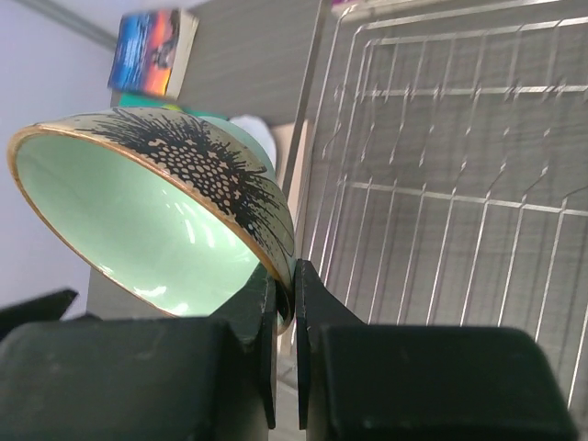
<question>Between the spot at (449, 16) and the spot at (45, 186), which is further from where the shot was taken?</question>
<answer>the spot at (449, 16)</answer>
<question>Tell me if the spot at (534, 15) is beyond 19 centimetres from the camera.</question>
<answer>yes</answer>
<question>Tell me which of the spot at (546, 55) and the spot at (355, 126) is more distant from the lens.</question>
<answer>the spot at (355, 126)</answer>
